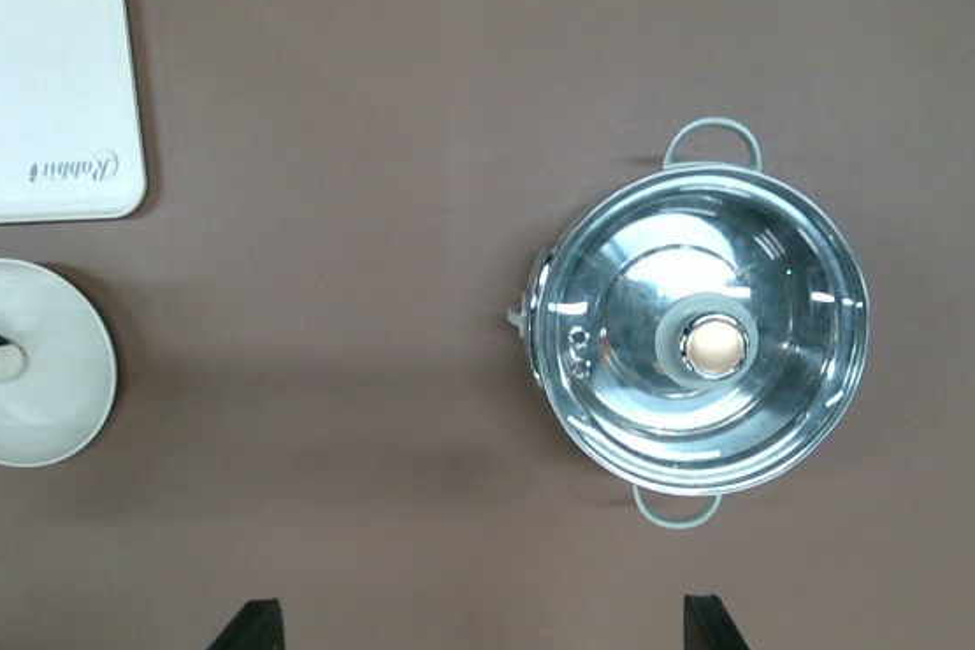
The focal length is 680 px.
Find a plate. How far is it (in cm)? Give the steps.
Position in the image: (30, 420)
Endpoints: (40, 267), (40, 466)
Span in the image = 466 − 267 = 199 px
Actual span ≈ 19.1 cm
Depth = focal length × actual span ÷ span in the image = 680 × 19.1 ÷ 199 = 65.3 cm
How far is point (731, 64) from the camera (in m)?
0.58
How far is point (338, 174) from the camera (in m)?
0.62
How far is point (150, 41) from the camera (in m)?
0.61
